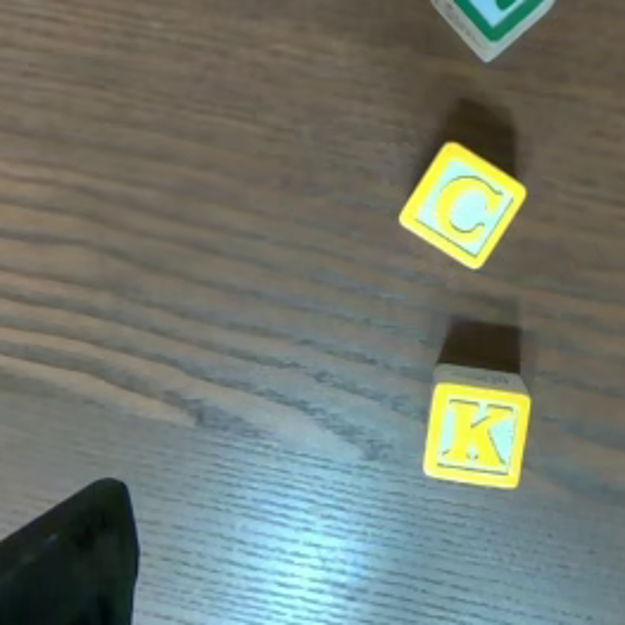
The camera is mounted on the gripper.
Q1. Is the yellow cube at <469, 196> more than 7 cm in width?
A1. no

